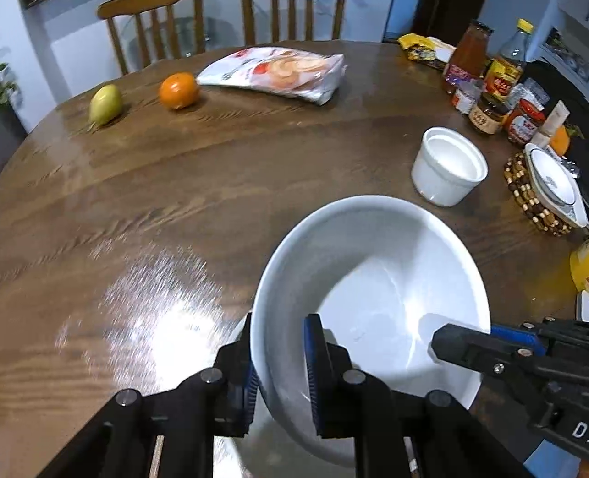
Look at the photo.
The camera sees the spot at (338, 157) at a depth of 12.8 inches.
The desk at pixel (114, 209) sits 10.6 inches from the camera.
In the real scene, the small white cup at pixel (448, 172) and the spot at (338, 157) are separated by 5.2 inches, point to point.
The distance from the camera to the spot at (227, 231) is 10.4 inches.
In the depth comparison of the small white cup at pixel (448, 172) and the spot at (482, 102), the closer one is the small white cup at pixel (448, 172).
The range from the camera to the spot at (463, 318) is 4.8 inches.
Relative to the camera, the spot at (422, 315) sits at a depth of 5.5 inches.
